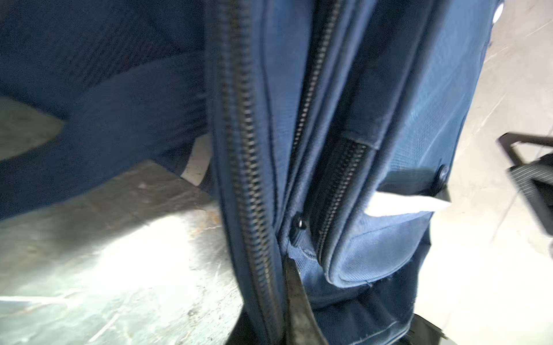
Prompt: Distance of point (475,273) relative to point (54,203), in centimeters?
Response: approx 86.5 centimeters

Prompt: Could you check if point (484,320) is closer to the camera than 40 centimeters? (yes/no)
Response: No

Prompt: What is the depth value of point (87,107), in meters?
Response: The depth is 0.061 meters.

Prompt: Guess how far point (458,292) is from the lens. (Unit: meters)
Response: The camera is 0.590 meters from point (458,292).

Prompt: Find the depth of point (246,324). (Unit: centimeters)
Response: 6.4 centimeters, roughly.

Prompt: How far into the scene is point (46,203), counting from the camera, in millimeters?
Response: Roughly 66 millimeters.

